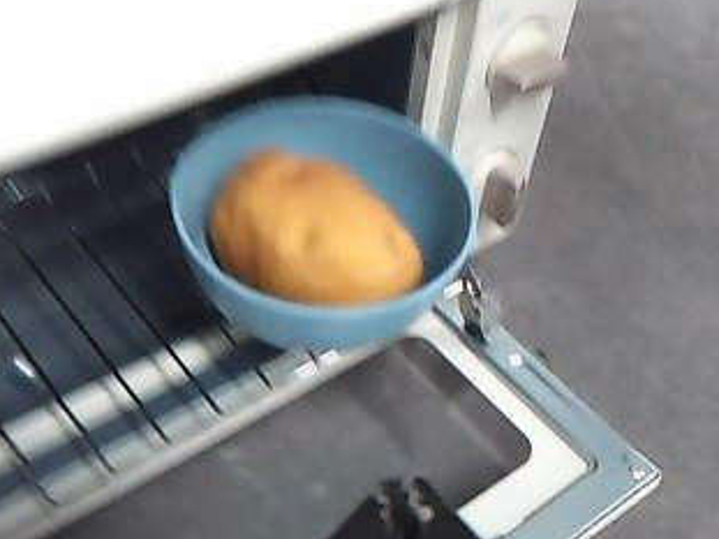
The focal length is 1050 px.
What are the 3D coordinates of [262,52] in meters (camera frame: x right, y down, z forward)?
(-0.033, -0.074, 0.359)

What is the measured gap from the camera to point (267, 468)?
48.8cm

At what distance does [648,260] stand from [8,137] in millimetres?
393

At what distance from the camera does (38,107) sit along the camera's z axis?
0.330m

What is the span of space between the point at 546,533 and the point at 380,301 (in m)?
0.131

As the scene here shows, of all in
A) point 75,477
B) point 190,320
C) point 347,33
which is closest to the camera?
point 347,33

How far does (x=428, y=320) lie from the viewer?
1.820 ft

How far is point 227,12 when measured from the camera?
373mm

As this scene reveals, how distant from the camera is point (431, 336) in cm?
54.8

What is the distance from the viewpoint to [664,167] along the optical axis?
660 mm

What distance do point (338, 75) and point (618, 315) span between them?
0.658ft

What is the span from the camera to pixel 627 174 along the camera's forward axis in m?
0.654

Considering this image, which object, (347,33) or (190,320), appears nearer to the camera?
(347,33)

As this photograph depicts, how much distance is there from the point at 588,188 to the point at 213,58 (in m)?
0.345

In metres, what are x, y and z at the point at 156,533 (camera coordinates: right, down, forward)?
(-0.089, 0.116, 0.462)

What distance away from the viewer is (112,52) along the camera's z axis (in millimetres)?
352

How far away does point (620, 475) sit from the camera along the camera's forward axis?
0.469 metres

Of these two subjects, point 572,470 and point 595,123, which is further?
point 595,123

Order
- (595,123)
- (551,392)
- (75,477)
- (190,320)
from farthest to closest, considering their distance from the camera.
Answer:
(595,123), (551,392), (190,320), (75,477)

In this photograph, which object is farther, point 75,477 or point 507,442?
point 507,442

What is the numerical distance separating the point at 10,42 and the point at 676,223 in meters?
0.412

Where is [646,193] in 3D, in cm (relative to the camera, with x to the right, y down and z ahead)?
(17.7, -4.7, 64.2)

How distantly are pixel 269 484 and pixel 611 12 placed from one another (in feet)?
1.560
